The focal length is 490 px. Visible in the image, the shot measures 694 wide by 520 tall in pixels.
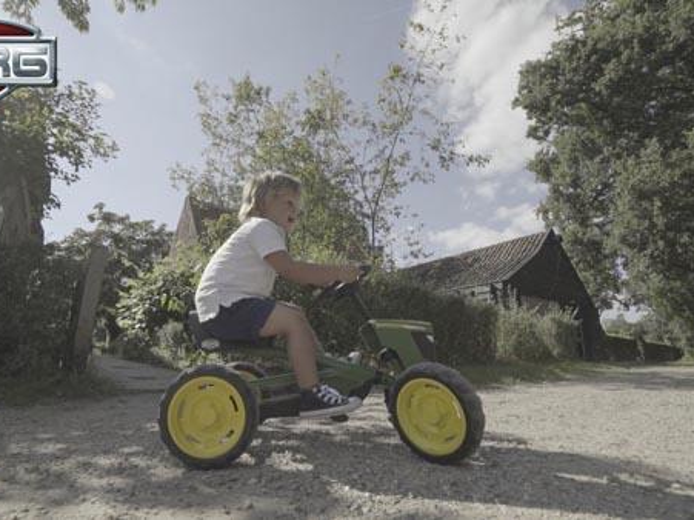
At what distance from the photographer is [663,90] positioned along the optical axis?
2016 centimetres

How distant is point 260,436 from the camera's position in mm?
3272

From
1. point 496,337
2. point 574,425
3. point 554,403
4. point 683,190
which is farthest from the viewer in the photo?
point 683,190

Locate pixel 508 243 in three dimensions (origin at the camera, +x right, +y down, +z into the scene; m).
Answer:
(8.81, -0.89, 27.57)

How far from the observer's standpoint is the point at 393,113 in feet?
42.9

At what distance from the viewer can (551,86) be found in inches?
834

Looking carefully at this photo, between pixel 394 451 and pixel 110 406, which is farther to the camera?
pixel 110 406

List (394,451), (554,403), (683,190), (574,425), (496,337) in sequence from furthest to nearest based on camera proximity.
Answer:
1. (683,190)
2. (496,337)
3. (554,403)
4. (574,425)
5. (394,451)

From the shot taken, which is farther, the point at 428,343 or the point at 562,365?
the point at 562,365

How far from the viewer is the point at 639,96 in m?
19.8

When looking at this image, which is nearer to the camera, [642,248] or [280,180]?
[280,180]

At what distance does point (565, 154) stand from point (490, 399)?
797 inches

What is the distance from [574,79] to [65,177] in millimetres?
19110

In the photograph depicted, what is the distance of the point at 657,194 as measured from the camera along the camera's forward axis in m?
17.8

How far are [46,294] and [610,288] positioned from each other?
90.6 ft

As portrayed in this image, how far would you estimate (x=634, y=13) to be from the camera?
65.8ft

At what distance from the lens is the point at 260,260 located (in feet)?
9.44

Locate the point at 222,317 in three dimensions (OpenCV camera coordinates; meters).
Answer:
(-0.72, 0.33, 2.79)

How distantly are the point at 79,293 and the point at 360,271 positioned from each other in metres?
4.00

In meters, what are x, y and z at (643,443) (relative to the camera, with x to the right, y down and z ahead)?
(1.97, 1.22, 3.39)

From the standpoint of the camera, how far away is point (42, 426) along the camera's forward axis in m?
3.56

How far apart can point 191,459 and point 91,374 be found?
3.51 m

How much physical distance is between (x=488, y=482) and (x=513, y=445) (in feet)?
3.17
